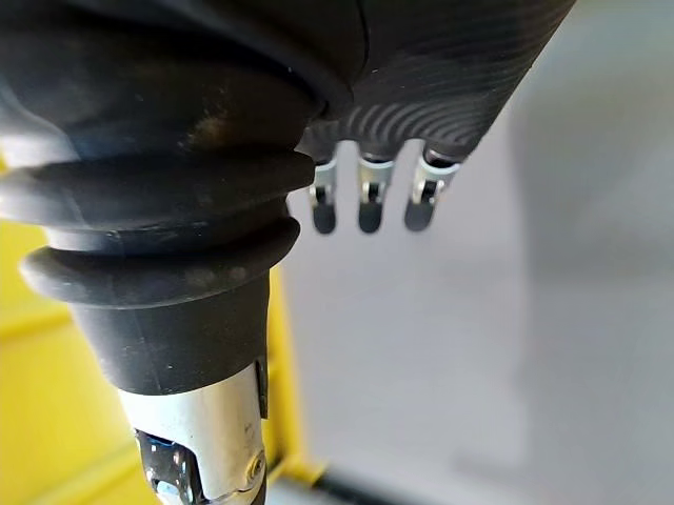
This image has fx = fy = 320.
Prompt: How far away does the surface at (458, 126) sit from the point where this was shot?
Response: Roughly 8.7 cm from the viewpoint.

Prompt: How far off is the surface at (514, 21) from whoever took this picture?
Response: 5.7 cm, roughly.

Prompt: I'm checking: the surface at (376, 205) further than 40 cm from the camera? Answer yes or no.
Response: no

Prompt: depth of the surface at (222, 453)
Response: About 8.2 cm from the camera.

